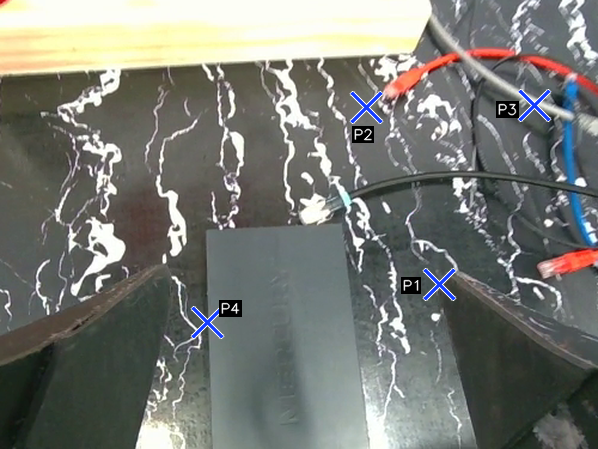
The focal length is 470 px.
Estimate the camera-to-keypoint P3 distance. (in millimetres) Roughly 418 mm.
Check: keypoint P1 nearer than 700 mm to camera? Yep.
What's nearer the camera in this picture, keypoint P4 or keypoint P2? Keypoint P4.
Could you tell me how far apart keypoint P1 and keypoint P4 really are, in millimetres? Roughly 179 mm.
